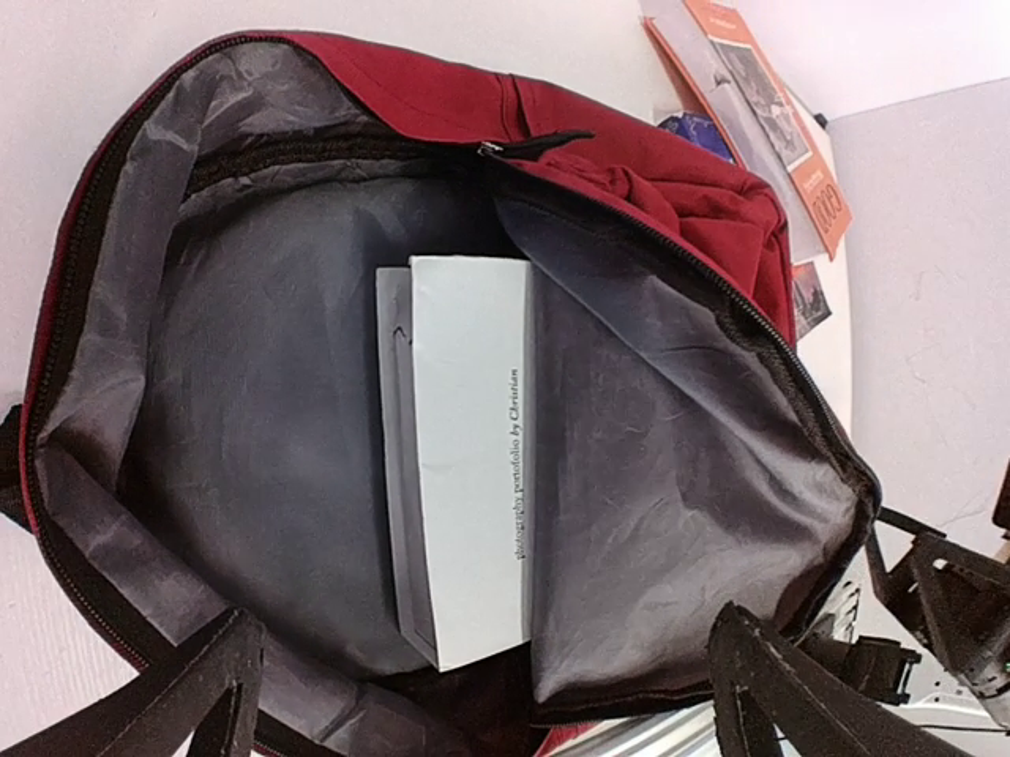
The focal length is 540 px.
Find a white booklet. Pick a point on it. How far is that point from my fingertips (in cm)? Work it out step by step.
Where the fingertips would meet: at (493, 640), depth ≈ 9.4 cm
White booklet: at (466, 503), depth ≈ 21.1 cm
Forward = object depth − fingertip depth = 21.1 − 9.4 = 11.7 cm
Right of the fingertips ≈ -1.0 cm
Down from the fingertips ≈ 0.3 cm
Straight-line distance = √(forward² + right² + down²) = √(11.7² + (-1.0)² + 0.3²) = 11.7 cm
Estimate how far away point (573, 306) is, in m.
0.214
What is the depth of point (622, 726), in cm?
34.9
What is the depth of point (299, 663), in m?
0.176
